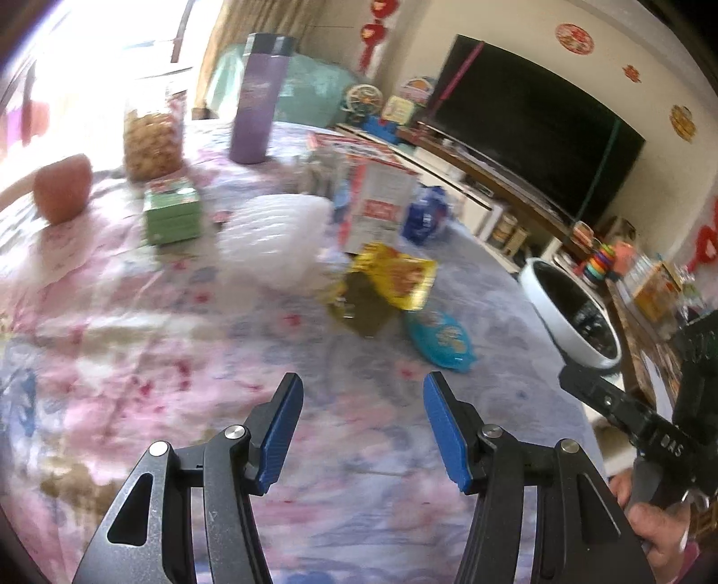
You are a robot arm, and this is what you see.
| estimated 3D distance, point 181,351 to point 411,473 | 15 centimeters |
| range to the TV | 98 centimeters |
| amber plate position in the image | not in frame |
| the green box camera distance | 17 centimeters |
| crushed blue plastic bag pixel | 424,214 |
